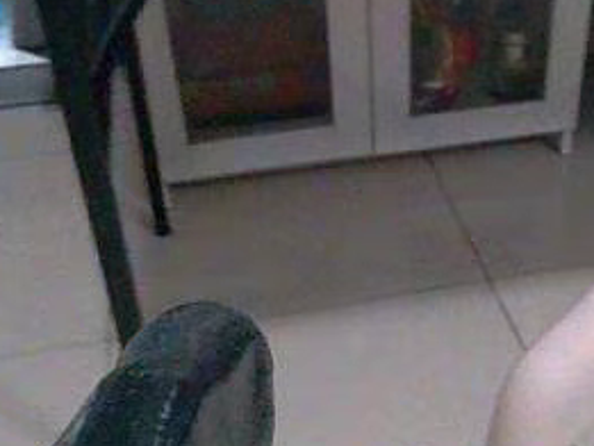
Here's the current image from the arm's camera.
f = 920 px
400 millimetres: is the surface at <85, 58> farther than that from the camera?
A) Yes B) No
A) Yes
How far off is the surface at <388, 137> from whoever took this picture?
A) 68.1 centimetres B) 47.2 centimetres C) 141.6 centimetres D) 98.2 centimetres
C) 141.6 centimetres
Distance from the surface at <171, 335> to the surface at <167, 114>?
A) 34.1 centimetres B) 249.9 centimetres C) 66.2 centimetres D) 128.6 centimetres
D) 128.6 centimetres
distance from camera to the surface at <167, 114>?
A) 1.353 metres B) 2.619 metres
A) 1.353 metres
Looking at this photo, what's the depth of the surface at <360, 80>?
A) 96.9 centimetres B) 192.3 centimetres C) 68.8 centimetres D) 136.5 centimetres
D) 136.5 centimetres
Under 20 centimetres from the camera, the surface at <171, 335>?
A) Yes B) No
A) Yes
